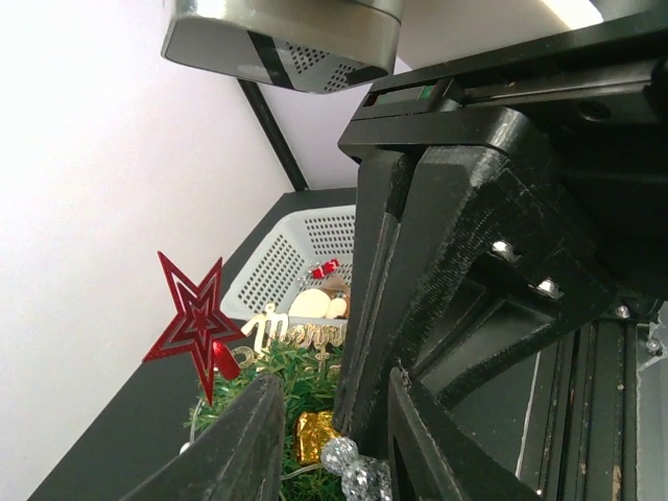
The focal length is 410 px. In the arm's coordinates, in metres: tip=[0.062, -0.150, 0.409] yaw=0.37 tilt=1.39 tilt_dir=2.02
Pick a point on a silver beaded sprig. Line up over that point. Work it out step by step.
Silver beaded sprig: at (365, 475)
Going straight down, the gripper lands at: (354, 417)
Gap right in the picture: about 0.000 m
Gap up in the picture: about -0.011 m
Picture right, in the arm's axes = (cos(yaw), sin(yaw)) = (cos(0.37), sin(0.37)) = (0.932, 0.362)
Picture up, in the arm's axes = (-sin(yaw), cos(yaw)) = (-0.362, 0.932)
Move = gap right * picture right + gap up * picture up = 0.000 * (0.932, 0.362) + (-0.011) * (-0.362, 0.932) = (0.004, -0.010) m
Target = tip + move = (0.062, -0.150) + (0.004, -0.010) = (0.066, -0.160) m
Distance to move = sqrt(0.004^2 + (-0.010)^2) = 0.011 m
Lined up before moving (within 0.02 m)? 0.011 < 0.02, so yes
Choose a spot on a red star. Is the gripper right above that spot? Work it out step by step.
Red star: at (198, 331)
Going straight down, the gripper lands at: (354, 417)
Gap right in the picture: about -0.112 m
Gap up in the picture: about 0.106 m
Picture right, in the arm's axes = (cos(yaw), sin(yaw)) = (cos(0.37), sin(0.37)) = (0.932, 0.362)
Picture up, in the arm's axes = (-sin(yaw), cos(yaw)) = (-0.362, 0.932)
Move = gap right * picture right + gap up * picture up = -0.112 * (0.932, 0.362) + 0.106 * (-0.362, 0.932) = (-0.143, 0.058) m
Target = tip + move = (0.062, -0.150) + (-0.143, 0.058) = (-0.081, -0.092) m
Distance to move = sqrt((-0.143)^2 + 0.058^2) = 0.154 m
Lined up (within 0.02 m)? 0.154 >= 0.02, so no
